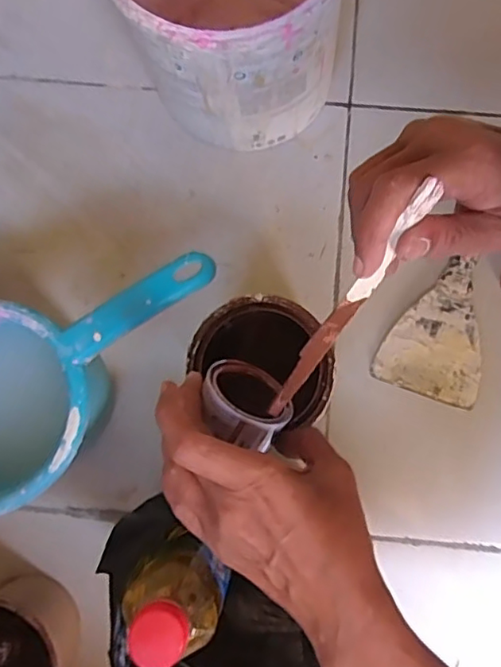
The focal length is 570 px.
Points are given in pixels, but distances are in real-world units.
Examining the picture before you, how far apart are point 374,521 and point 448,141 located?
1.213ft

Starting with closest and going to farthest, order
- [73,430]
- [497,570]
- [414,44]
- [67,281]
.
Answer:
1. [73,430]
2. [497,570]
3. [67,281]
4. [414,44]

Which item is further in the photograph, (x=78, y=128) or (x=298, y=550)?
(x=78, y=128)

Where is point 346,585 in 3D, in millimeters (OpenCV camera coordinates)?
(47, 119, 286)

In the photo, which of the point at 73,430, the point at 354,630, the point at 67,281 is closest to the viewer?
the point at 354,630

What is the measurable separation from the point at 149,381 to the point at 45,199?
20.9 cm

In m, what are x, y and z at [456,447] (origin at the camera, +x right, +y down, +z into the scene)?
(0.185, 0.101, 0.512)

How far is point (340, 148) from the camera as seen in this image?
54.7 cm

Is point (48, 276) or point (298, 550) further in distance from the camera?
point (48, 276)

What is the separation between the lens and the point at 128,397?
53.3 cm

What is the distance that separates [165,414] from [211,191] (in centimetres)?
30.8

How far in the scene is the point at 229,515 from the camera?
0.301m

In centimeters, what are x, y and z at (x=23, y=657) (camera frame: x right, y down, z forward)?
(-17.2, 24.5, 48.6)

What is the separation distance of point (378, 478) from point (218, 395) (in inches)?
9.65

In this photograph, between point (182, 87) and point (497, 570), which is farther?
point (497, 570)

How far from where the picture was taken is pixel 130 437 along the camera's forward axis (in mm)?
530

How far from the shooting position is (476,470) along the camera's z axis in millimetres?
510

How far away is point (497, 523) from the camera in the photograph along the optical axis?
0.505m

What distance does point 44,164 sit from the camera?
0.570 m

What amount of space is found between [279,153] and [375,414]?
0.264 metres

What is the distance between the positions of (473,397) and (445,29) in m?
0.436

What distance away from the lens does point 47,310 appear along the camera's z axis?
0.546 meters

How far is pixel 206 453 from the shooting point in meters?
0.288
